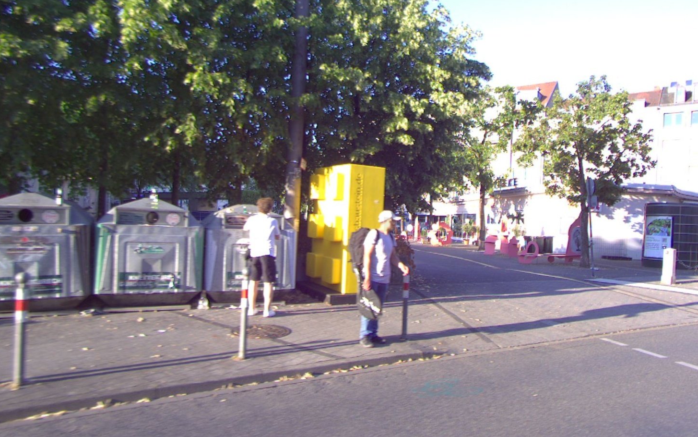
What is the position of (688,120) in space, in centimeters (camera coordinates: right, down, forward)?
(4033, -1112, 5552)

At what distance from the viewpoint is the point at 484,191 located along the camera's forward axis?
3572 cm

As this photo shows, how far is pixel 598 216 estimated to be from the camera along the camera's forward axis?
25.5 metres

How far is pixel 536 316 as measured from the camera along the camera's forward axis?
8.04 meters

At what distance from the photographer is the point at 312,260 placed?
921 cm

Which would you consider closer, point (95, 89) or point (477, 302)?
point (95, 89)

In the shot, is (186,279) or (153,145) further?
(153,145)

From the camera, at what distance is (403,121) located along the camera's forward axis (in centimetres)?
912

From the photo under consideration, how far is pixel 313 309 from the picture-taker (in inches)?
301

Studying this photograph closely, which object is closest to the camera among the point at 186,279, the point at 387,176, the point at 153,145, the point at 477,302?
the point at 186,279

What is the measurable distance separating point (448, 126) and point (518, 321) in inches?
194

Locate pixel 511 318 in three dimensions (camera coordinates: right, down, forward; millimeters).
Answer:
(2738, 1613, 7843)

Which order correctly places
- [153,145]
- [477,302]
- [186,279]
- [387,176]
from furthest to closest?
1. [387,176]
2. [477,302]
3. [153,145]
4. [186,279]

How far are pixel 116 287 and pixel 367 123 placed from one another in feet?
18.7

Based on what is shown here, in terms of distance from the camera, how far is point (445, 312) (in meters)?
7.86

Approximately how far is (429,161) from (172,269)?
6.79m

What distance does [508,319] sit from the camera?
7.66m

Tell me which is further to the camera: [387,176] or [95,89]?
[387,176]

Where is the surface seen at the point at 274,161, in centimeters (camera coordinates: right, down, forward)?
(-158, -117, 1008)

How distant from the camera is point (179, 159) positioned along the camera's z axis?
32.7 feet

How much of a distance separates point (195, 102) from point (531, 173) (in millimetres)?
64542

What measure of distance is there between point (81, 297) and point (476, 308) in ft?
21.6

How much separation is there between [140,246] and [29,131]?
3.25 meters
